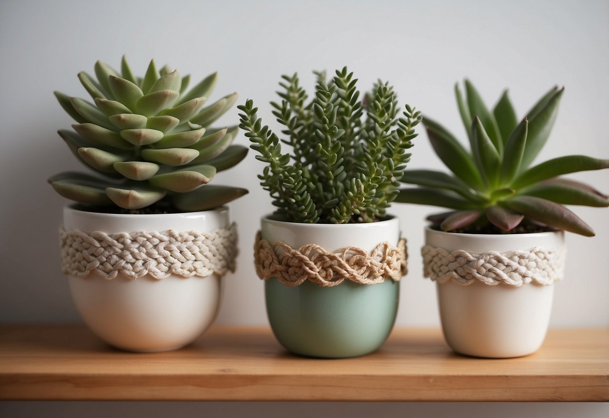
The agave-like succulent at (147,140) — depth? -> ~0.604 m
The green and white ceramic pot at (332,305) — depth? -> ~0.604 m
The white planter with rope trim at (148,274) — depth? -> ~0.603 m
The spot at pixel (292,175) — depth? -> ~0.605 m
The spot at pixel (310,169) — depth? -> ~0.645 m
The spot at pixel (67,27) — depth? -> ~0.718 m
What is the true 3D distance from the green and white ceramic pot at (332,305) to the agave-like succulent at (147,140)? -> ~0.181 m
